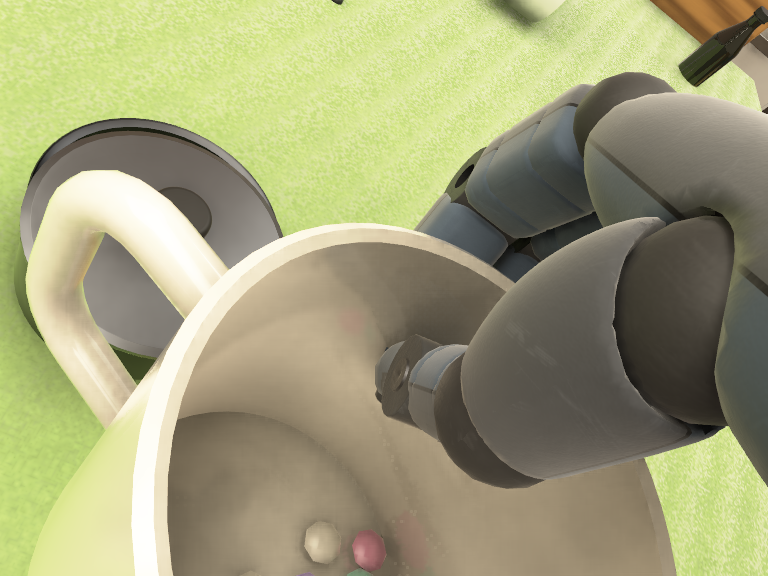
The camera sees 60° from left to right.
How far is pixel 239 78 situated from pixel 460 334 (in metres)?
0.576

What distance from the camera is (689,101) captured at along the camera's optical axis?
3.60 inches

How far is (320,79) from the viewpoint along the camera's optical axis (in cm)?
72.2

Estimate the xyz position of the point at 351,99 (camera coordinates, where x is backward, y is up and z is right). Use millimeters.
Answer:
(-734, 207, -36)

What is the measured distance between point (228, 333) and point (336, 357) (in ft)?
0.132

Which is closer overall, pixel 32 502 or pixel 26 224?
pixel 26 224

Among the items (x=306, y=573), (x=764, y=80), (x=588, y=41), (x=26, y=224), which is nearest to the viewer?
(x=306, y=573)

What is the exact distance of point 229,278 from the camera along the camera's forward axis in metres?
0.098

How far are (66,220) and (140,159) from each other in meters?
0.338

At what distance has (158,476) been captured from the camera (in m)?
0.079

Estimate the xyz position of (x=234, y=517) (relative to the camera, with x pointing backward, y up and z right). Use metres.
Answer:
(-0.171, -0.059, -0.038)

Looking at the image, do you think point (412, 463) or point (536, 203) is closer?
point (536, 203)

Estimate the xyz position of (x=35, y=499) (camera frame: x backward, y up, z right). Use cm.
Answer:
(-40.0, -12.6, -20.8)

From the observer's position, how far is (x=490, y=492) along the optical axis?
16.0 cm

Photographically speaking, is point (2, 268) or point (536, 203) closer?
point (536, 203)

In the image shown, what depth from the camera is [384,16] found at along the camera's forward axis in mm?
847

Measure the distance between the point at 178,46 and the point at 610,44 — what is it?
0.848 metres

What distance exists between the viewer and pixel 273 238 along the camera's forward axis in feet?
1.512

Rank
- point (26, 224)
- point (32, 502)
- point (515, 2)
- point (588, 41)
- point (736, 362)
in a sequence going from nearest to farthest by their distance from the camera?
point (736, 362) → point (26, 224) → point (32, 502) → point (515, 2) → point (588, 41)

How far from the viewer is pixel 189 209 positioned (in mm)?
400

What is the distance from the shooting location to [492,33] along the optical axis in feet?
3.213

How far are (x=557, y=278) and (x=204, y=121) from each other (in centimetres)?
57.9

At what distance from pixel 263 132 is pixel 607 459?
600mm
